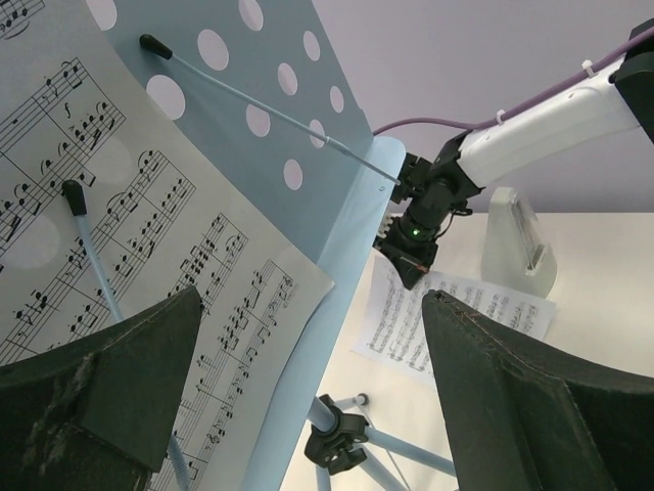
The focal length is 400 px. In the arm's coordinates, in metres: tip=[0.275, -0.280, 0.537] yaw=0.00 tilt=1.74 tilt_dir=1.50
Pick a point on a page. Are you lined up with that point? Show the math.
Page: at (174, 227)
Spot straight below the gripper: below the picture
Error right in the picture ≈ -0.060 m
Error up in the picture ≈ 0.046 m
Picture right, in the arm's axes = (cos(yaw), sin(yaw)) = (cos(0.00), sin(0.00)) = (1.000, 0.000)
Picture up, in the arm's axes = (-sin(yaw), cos(yaw)) = (0.000, 1.000)
Move = error right * picture right + error up * picture up = -0.060 * (1.000, 0.000) + 0.046 * (0.000, 1.000) = (-0.060, 0.046) m
Target = tip + move = (0.275, -0.280) + (-0.060, 0.046) = (0.215, -0.234) m
Length of the move = sqrt((-0.060)^2 + 0.046^2) = 0.076 m
Lined up (within 0.02 m)? 0.076 >= 0.02, so no
